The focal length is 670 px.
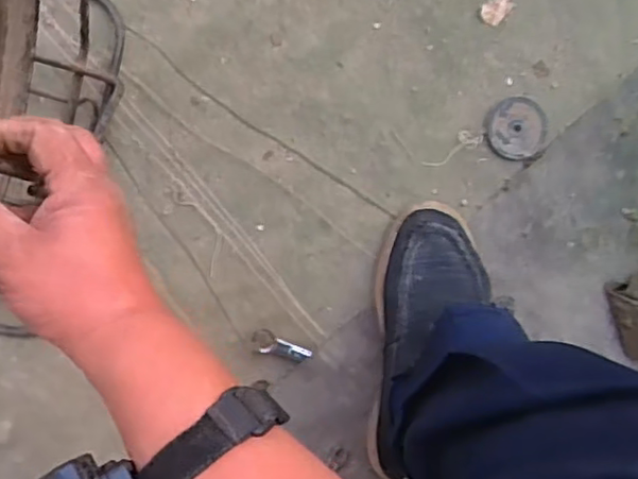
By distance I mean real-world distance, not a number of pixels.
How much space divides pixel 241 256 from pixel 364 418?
19.4cm

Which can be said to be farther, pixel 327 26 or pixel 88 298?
pixel 327 26

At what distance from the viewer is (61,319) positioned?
1.078ft

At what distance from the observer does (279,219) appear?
0.643 metres

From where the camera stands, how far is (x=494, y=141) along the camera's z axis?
612mm

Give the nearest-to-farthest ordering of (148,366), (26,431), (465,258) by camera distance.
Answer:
(148,366), (465,258), (26,431)

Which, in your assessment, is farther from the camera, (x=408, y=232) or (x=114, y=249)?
(x=408, y=232)

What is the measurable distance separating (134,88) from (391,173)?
251 mm

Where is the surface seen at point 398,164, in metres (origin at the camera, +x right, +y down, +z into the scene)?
(0.076, -0.072, 0.633)

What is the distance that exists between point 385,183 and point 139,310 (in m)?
0.351

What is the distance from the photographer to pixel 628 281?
2.072 ft

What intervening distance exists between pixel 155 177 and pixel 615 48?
451mm

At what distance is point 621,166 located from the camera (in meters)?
0.624

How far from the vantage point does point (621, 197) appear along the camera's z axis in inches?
24.77

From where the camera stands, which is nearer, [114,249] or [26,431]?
[114,249]

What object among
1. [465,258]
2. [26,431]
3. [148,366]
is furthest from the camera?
[26,431]

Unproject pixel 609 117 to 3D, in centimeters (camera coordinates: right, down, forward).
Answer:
(27.8, -11.7, 61.9)

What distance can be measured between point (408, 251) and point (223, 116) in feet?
0.707

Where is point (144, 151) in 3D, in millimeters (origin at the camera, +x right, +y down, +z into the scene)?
(-161, -82, 630)

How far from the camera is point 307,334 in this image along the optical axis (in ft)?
2.116

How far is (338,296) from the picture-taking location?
65.1 centimetres

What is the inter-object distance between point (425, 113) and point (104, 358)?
1.316 feet

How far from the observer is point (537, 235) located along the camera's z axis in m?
0.635
